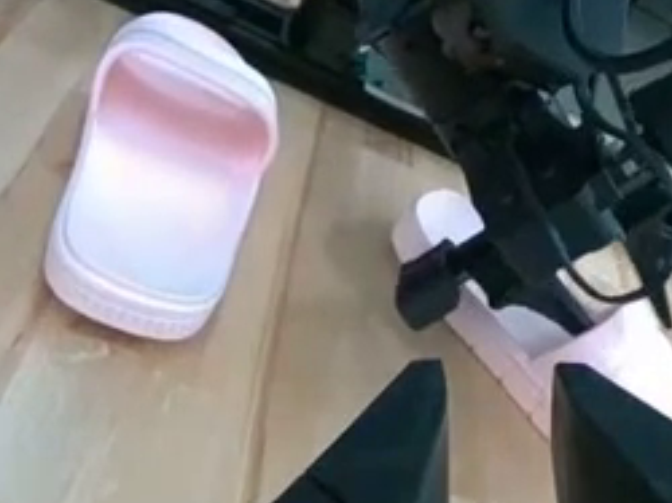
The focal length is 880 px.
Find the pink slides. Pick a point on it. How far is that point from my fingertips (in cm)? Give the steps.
Where the fingertips would meet: at (522, 396), depth ≈ 10.9 cm
Pink slides: at (159, 173), depth ≈ 43.4 cm
Forward = object depth - fingertip depth = 43.4 - 10.9 = 32.5 cm
Right of the fingertips ≈ -14.8 cm
Down from the fingertips ≈ -5.4 cm
Total distance = sqrt(forward^2 + right^2 + down^2) = sqrt(32.5^2 + (-14.8)^2 + (-5.4)^2) = 36.1 cm
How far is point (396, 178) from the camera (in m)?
0.591
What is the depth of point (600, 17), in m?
0.338
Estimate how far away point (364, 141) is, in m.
0.607
